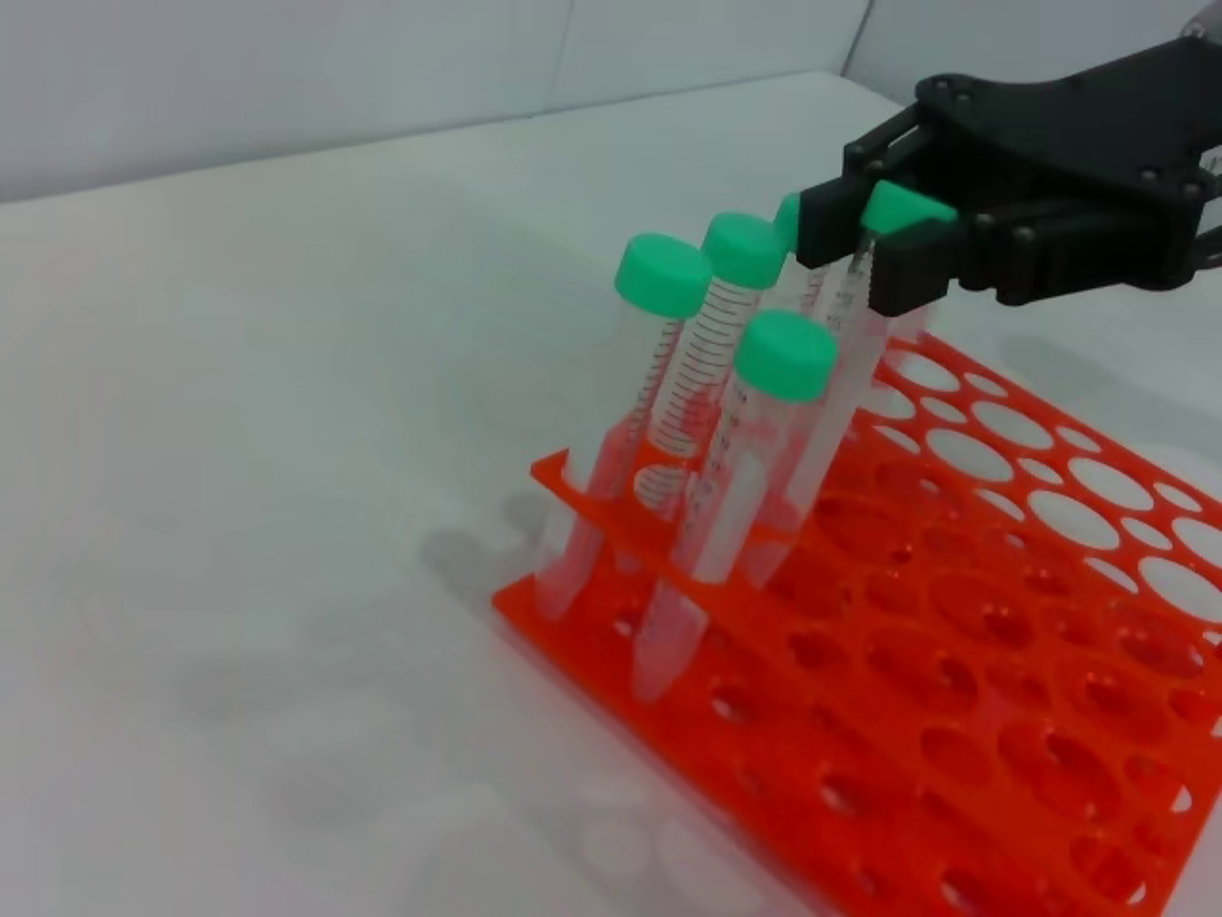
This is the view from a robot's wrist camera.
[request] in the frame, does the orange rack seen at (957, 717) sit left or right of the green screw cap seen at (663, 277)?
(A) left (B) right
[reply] B
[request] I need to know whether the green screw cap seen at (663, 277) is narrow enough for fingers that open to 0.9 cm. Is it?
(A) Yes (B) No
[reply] B
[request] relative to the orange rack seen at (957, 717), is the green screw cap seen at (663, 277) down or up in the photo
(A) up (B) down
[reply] A
